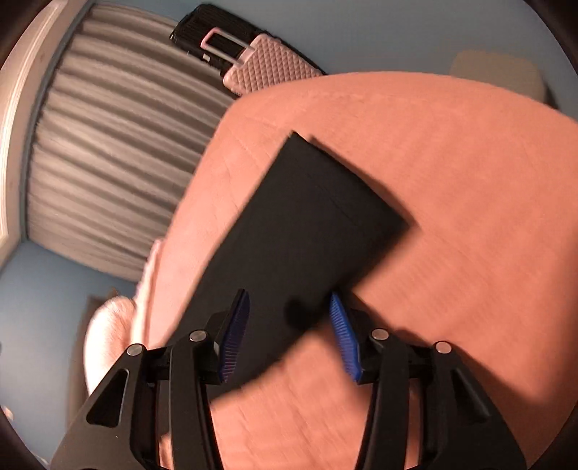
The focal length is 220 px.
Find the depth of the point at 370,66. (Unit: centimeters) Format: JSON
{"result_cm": 80.3}
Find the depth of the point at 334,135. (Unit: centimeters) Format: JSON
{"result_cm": 17.0}
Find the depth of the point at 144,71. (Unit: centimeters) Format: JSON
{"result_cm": 100.6}
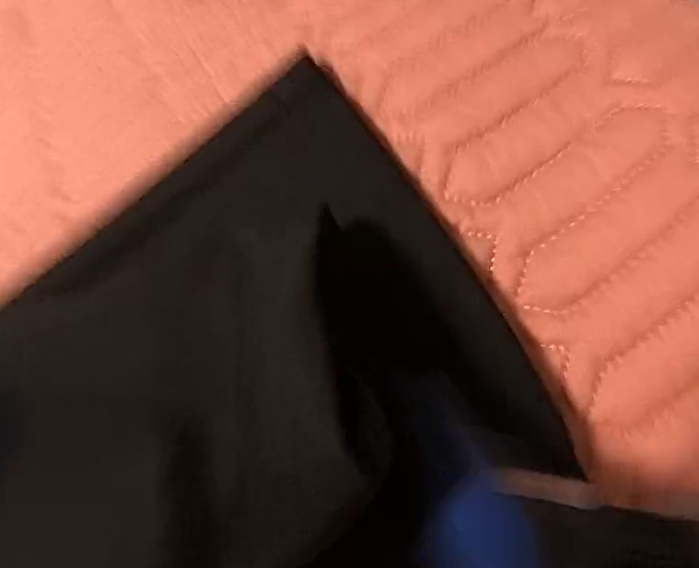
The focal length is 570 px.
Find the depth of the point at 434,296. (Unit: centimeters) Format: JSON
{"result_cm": 14.0}
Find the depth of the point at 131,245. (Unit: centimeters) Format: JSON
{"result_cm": 17.6}
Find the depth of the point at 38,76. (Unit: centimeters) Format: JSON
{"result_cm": 24.6}
